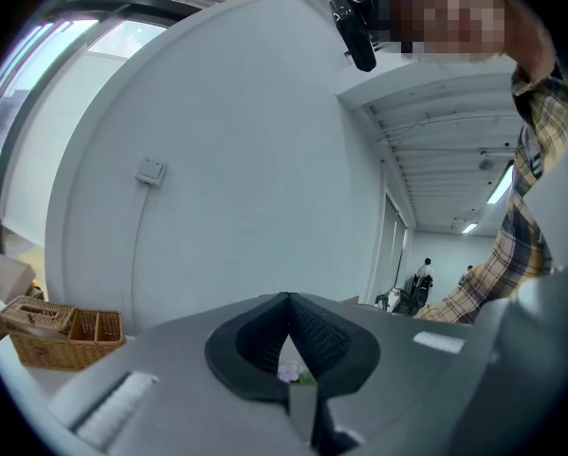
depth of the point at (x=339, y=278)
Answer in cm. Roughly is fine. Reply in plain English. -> The distance from the camera to the point at (x=339, y=278) is 104 cm.
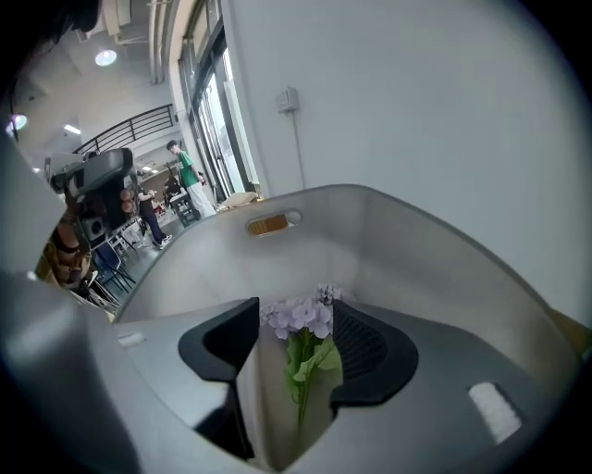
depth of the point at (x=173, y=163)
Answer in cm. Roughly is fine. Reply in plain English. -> The distance from the camera to the point at (x=173, y=163) is 311 cm.
